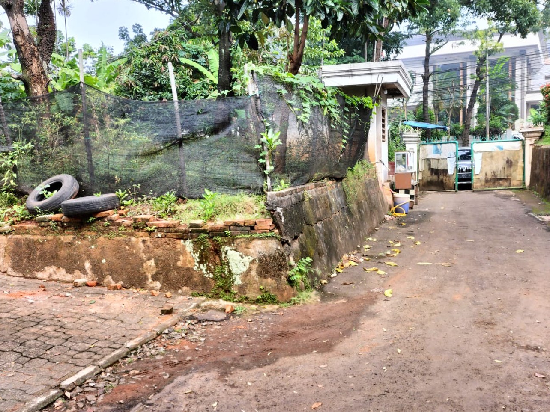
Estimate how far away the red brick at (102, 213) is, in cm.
602.0
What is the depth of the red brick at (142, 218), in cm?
584.8
